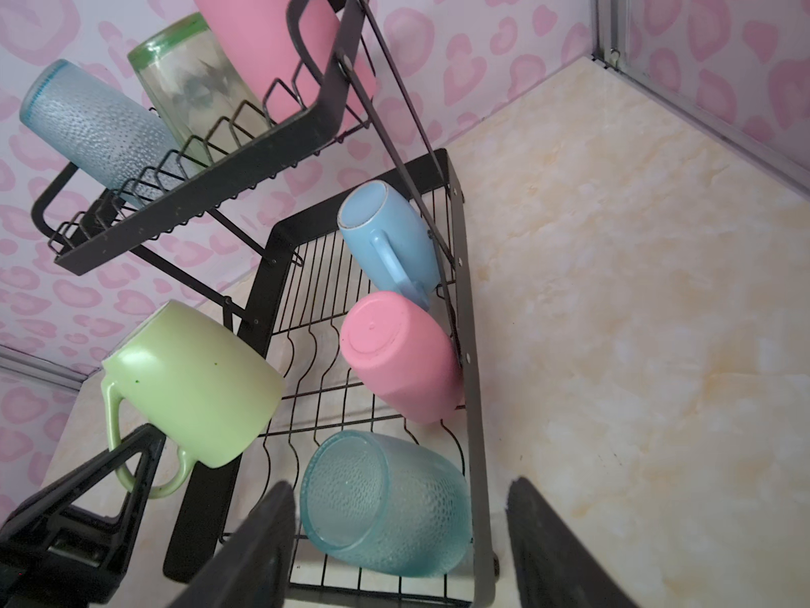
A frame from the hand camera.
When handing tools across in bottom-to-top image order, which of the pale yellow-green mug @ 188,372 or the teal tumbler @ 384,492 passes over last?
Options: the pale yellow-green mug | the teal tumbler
the pale yellow-green mug
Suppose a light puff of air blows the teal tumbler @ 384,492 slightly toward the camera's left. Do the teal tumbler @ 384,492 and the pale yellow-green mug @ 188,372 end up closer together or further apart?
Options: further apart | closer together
closer together
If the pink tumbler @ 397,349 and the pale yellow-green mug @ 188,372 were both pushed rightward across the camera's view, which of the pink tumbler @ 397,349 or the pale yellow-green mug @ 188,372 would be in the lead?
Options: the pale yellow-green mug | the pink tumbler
the pink tumbler
